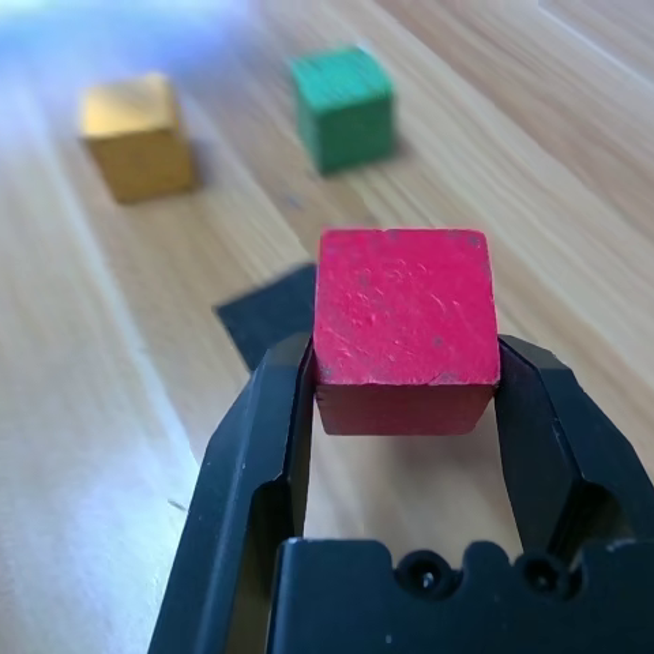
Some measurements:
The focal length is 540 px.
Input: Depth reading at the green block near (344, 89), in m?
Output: 0.248
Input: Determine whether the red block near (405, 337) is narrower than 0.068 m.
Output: Yes
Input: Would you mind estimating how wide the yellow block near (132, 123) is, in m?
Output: 0.039
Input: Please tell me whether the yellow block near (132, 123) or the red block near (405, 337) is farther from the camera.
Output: yellow block
